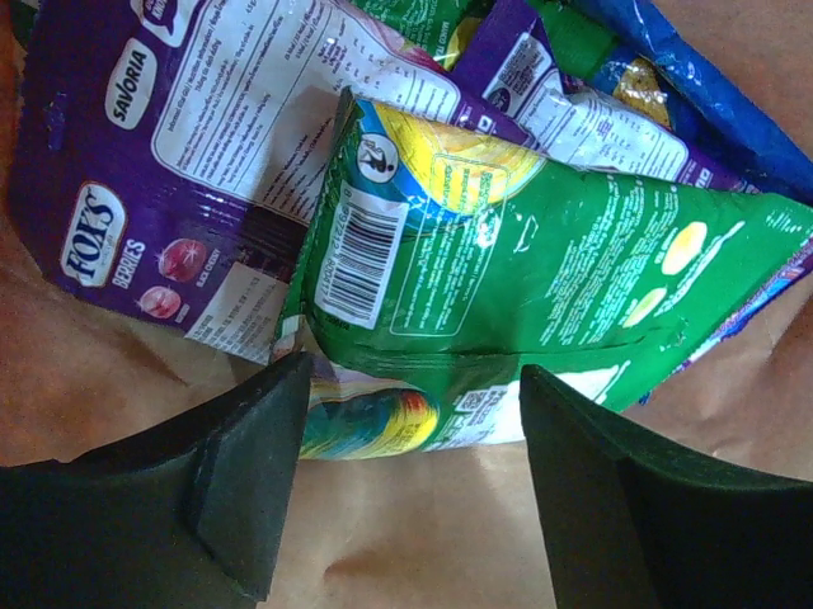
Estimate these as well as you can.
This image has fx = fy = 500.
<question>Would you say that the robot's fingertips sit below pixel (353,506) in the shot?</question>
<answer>nope</answer>
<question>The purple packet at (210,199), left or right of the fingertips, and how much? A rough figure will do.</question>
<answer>left 2 in</answer>
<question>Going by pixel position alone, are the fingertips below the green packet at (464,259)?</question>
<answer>yep</answer>
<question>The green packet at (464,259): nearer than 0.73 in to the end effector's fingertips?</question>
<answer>nope</answer>
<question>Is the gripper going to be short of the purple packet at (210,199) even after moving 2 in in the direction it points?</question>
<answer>nope</answer>
